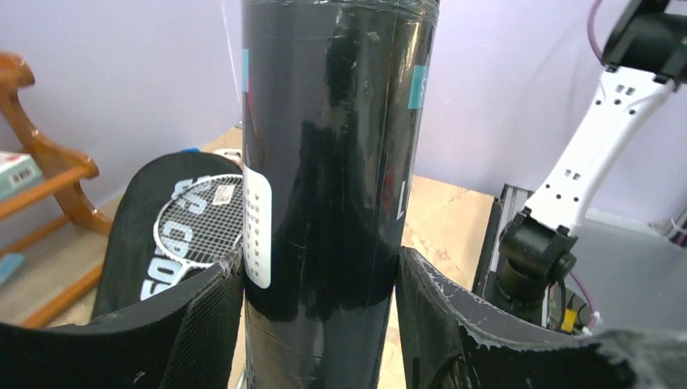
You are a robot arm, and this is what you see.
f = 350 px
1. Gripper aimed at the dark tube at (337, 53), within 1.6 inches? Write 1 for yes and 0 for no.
0
